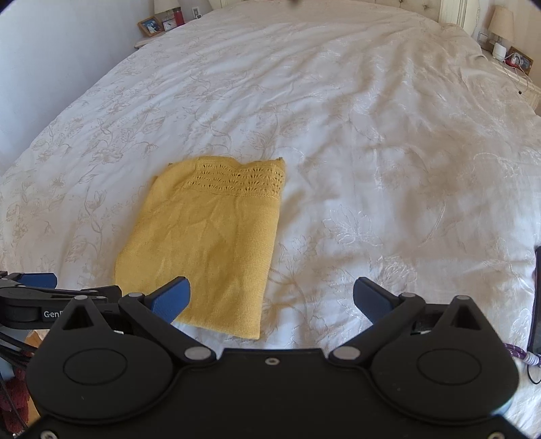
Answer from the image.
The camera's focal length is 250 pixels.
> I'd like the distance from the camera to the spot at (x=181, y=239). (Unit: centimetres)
29.3
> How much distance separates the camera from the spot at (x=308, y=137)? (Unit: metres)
0.403
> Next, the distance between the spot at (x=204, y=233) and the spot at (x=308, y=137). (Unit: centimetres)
23.6
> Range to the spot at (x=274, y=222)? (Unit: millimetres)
295
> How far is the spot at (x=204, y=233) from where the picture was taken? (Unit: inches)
11.7
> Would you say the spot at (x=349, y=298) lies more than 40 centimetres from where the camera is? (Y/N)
N
